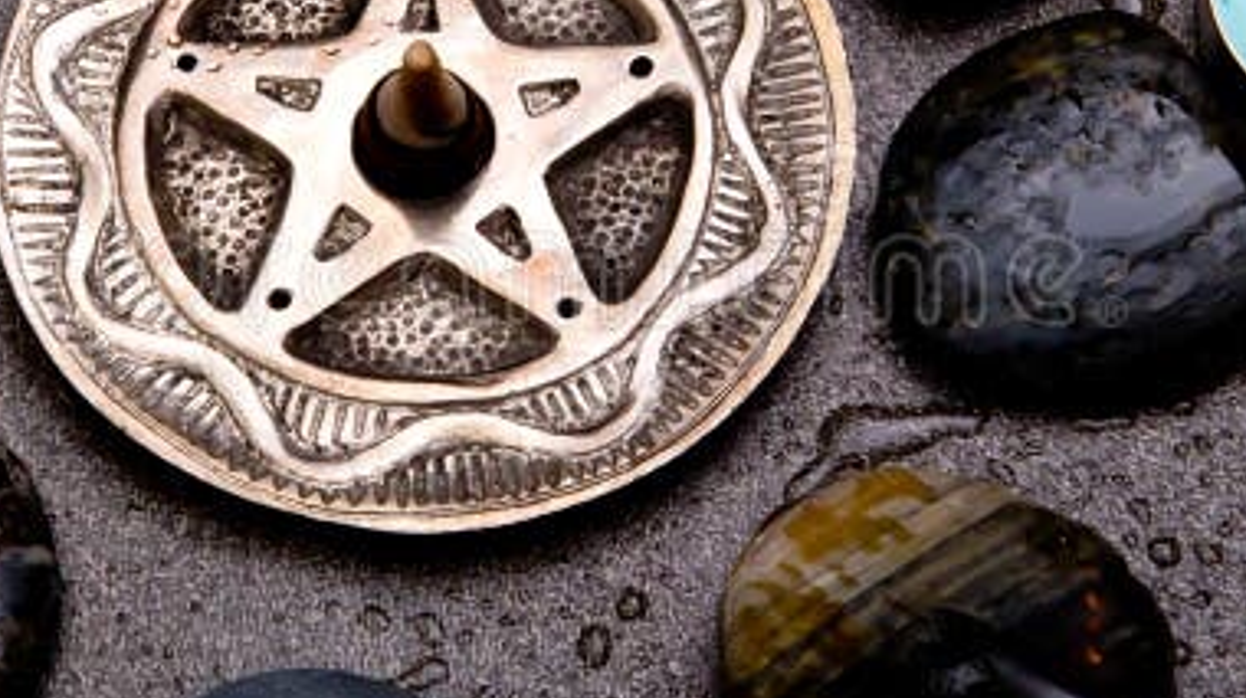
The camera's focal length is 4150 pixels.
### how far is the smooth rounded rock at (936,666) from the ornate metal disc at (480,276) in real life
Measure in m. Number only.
0.062

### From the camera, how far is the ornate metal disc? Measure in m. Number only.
0.413

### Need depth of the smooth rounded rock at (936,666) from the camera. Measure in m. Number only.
0.389

